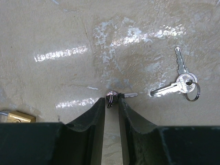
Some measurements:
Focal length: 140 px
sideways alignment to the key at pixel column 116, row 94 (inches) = right by 0.2
